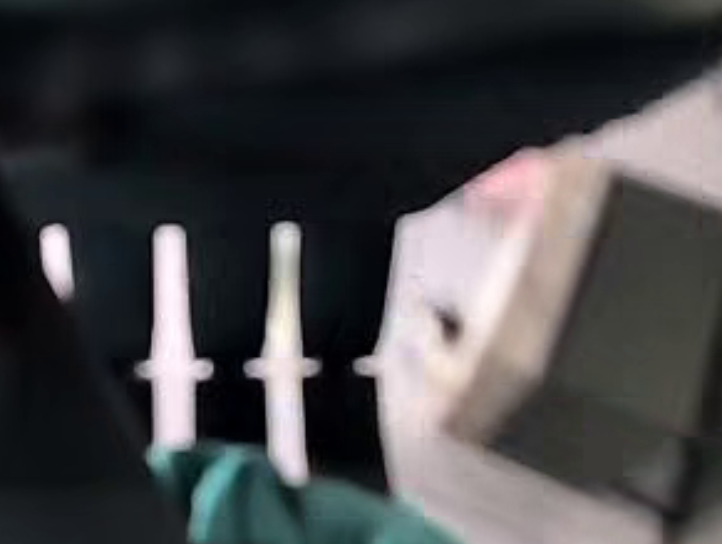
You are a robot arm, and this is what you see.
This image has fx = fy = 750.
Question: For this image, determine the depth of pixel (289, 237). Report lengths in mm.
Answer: 107 millimetres

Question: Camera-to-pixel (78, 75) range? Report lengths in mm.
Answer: 54 millimetres

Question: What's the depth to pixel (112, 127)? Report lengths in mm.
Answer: 60 millimetres

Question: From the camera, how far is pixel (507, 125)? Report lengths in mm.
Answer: 69 millimetres

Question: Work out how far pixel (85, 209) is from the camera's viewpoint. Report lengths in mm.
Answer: 82 millimetres

